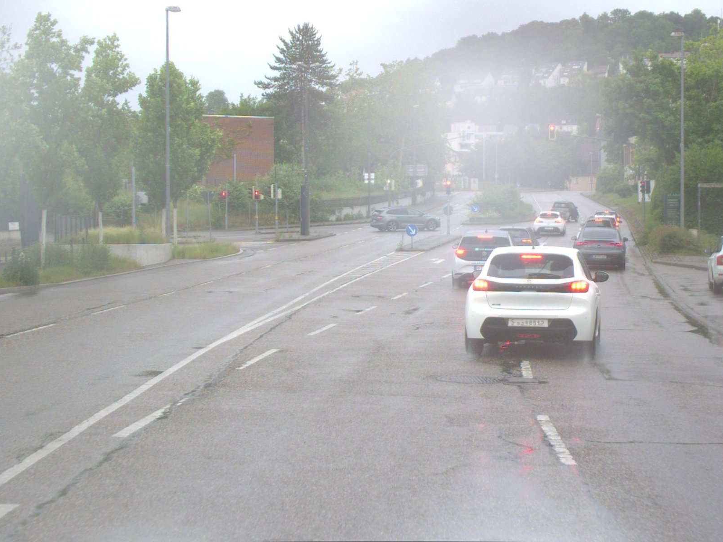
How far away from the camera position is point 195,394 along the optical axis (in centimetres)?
1464

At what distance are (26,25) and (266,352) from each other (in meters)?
22.6

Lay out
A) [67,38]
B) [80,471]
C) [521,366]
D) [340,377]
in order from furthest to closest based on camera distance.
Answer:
[67,38], [521,366], [340,377], [80,471]

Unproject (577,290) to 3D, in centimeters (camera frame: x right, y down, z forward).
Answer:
(267, 24, 1912)

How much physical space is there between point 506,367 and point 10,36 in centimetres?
2481

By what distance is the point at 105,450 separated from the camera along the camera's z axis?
36.0 ft

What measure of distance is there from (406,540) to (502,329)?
448 inches

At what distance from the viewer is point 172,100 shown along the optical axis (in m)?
62.4

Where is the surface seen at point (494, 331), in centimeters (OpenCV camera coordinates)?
(164, 74, 1906)

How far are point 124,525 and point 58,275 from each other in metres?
32.2

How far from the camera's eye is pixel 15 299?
31.2 metres

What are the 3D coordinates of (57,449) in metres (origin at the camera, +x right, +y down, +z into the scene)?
(-2.13, 1.24, 10.90)

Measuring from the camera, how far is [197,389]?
599 inches

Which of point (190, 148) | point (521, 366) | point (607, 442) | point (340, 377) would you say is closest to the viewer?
point (607, 442)

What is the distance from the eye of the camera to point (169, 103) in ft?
206

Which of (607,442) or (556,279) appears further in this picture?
(556,279)

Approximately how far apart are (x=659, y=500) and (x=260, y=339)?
43.0 ft

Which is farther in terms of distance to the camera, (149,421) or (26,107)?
(26,107)

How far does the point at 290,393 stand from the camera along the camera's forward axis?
15030 mm

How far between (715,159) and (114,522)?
2704 inches

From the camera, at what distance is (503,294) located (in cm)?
1928

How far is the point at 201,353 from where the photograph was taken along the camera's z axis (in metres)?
19.1
